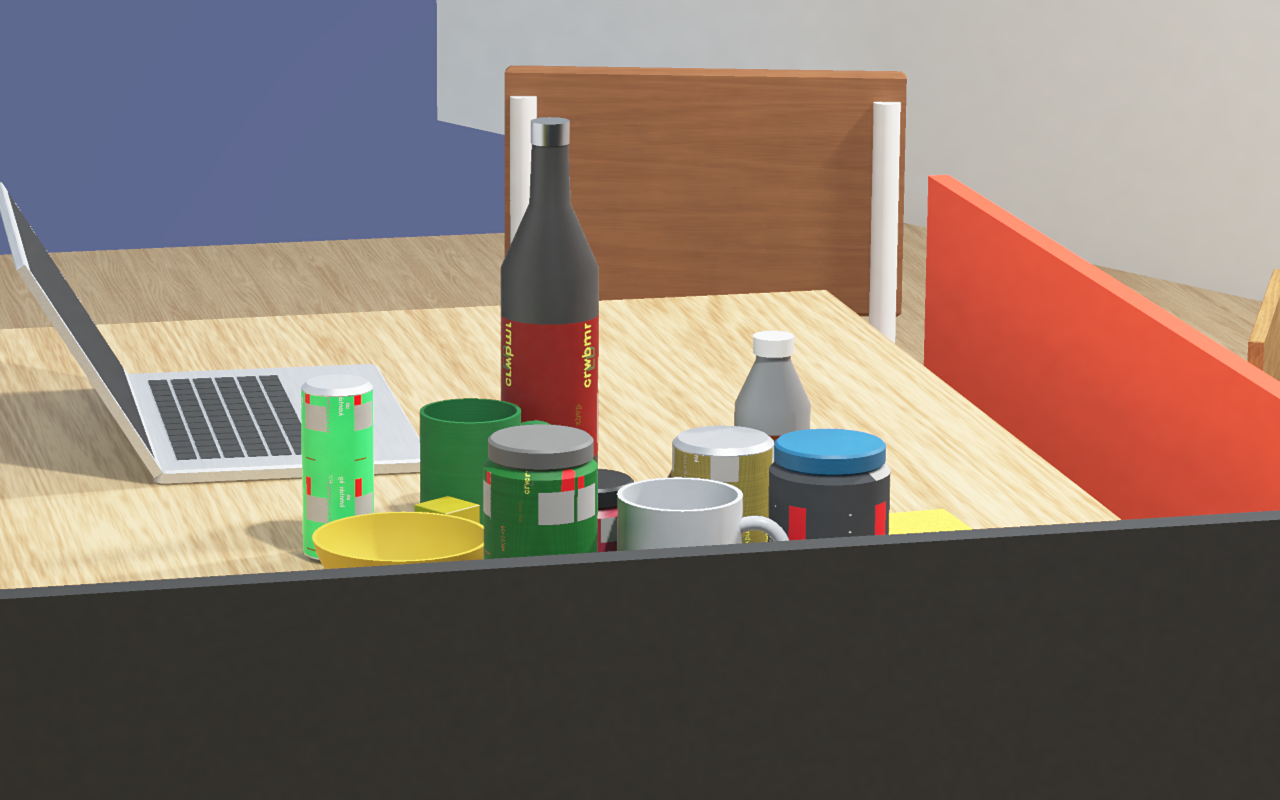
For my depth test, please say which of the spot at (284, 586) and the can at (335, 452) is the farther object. The can at (335, 452) is further away.
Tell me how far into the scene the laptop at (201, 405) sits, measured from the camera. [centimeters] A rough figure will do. Depth: 354 centimetres.
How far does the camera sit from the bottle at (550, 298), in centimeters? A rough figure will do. The camera is 322 centimetres from the bottle at (550, 298).
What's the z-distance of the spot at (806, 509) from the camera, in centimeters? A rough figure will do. Roughly 294 centimetres.
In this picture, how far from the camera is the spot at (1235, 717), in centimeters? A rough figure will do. About 263 centimetres from the camera.
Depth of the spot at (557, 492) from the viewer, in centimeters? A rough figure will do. It's about 286 centimetres away.
